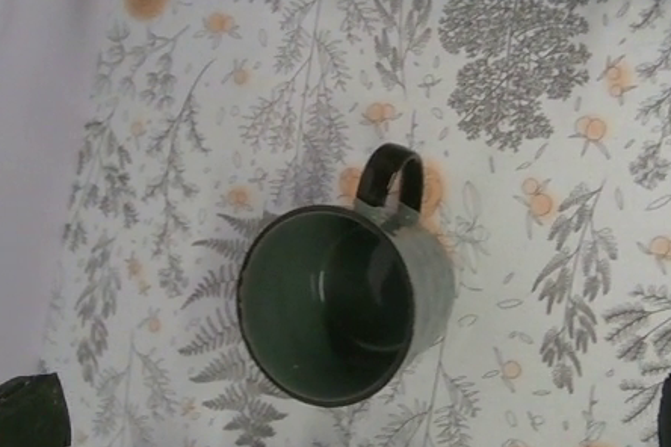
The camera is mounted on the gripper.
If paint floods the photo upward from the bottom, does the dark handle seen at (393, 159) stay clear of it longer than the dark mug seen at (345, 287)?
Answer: yes
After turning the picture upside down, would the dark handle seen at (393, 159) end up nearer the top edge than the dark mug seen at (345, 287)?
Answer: no
